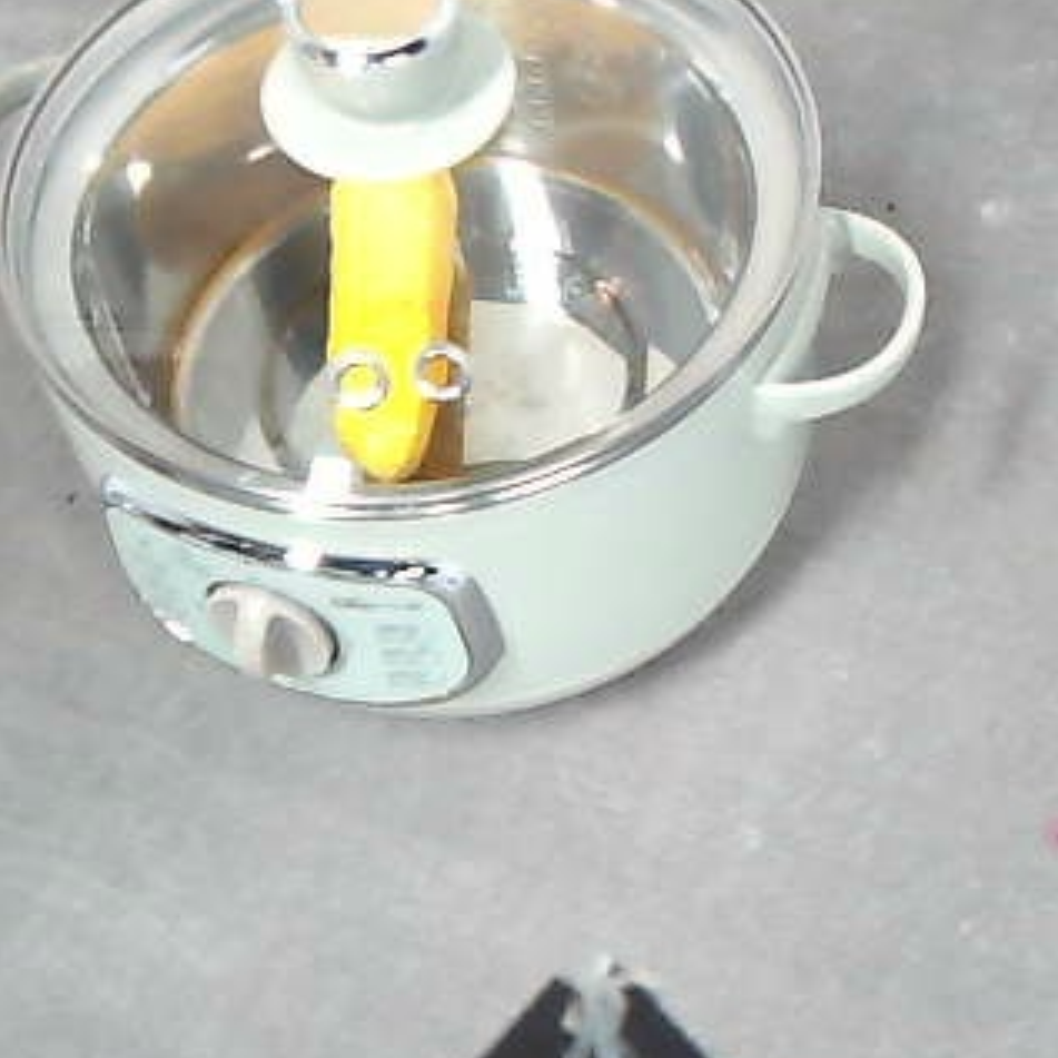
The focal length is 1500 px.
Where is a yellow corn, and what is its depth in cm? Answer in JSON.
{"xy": [392, 228], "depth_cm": 46.5}
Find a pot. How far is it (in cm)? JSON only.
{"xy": [652, 241], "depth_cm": 49.6}
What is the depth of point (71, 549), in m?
0.55
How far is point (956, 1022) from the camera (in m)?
0.46
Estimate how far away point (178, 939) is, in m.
0.48
